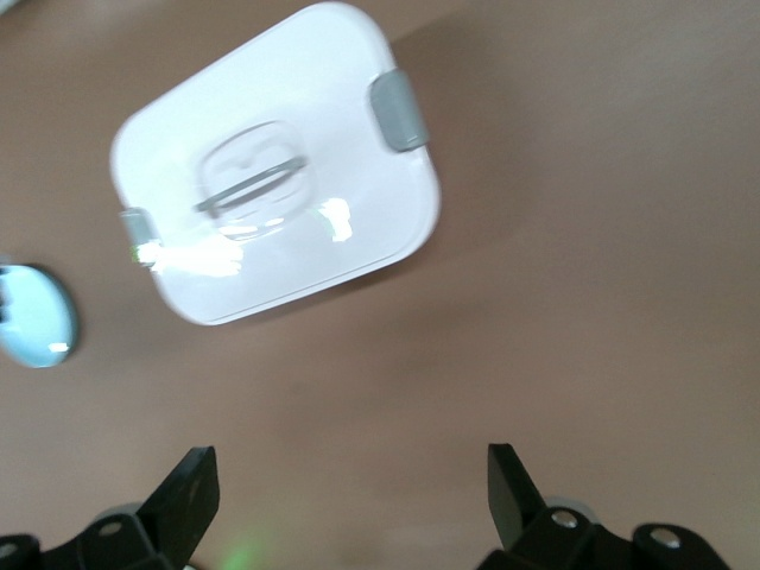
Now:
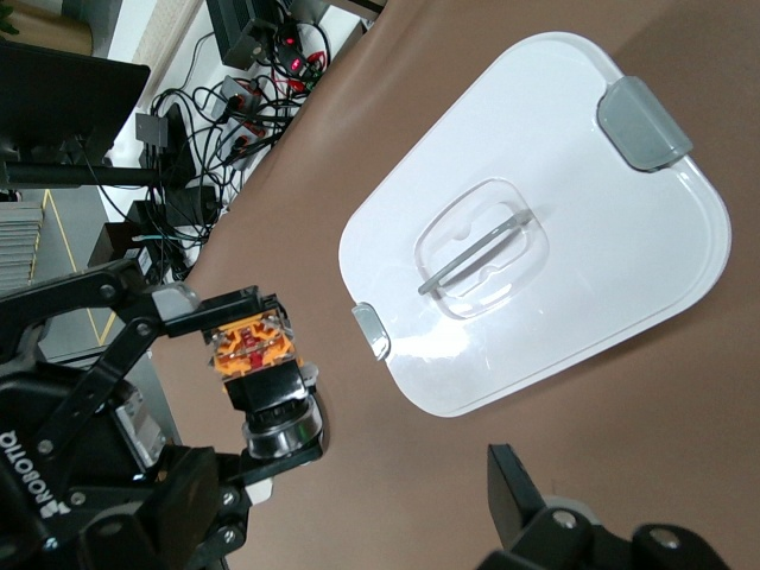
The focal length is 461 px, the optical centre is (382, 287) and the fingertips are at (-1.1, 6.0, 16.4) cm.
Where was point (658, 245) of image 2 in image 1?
[392, 208]
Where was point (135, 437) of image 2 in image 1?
out of view
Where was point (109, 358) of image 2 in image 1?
out of view
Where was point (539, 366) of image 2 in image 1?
[293, 288]
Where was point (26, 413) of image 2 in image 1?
out of view
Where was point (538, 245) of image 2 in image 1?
[307, 189]
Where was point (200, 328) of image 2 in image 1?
out of view
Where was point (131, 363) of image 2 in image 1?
out of view
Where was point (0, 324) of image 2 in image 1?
out of view
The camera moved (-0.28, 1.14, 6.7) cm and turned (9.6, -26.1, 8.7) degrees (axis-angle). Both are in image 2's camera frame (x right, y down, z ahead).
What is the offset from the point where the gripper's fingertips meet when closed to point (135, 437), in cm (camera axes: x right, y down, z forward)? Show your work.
Same point in image 1: out of view, so can't triangulate
Estimated depth ≈ 19.1 cm
Right of the camera = (x - centre x) · depth / focal length = (135 - 382) · 19.1 / 461 = -10.2 cm
Down from the camera = (y - centre y) · depth / focal length = (437 - 287) · 19.1 / 461 = 6.2 cm
From the fingertips = (right, down, depth) - fingertips = (-10.2, 6.2, 19.1) - (-1.1, 6.0, 16.4) = (-9.1, 0.2, 2.7) cm
Between the fingers? no
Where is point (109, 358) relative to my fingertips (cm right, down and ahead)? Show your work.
Same point in image 1: out of view, so can't triangulate
Estimated depth ≈ 17.6 cm
Right of the camera = (x - centre x) · depth / focal length = (109 - 382) · 17.6 / 461 = -10.4 cm
Down from the camera = (y - centre y) · depth / focal length = (358 - 287) · 17.6 / 461 = 2.7 cm
From the fingertips = (right, down, depth) - fingertips = (-10.4, 2.7, 17.6) - (-1.1, 6.0, 16.4) = (-9.3, -3.3, 1.2) cm
Between the fingers? no
